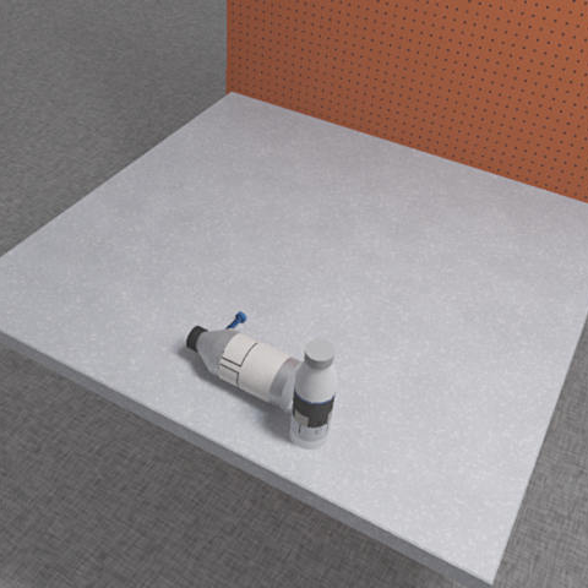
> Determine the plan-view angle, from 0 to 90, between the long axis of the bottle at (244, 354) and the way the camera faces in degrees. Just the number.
63
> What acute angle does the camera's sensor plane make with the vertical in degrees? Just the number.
42
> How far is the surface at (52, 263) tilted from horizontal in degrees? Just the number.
0
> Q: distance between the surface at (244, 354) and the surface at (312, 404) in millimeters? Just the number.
115
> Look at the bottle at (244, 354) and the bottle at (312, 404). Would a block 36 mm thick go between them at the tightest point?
no
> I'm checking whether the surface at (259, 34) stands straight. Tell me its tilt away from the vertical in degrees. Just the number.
0
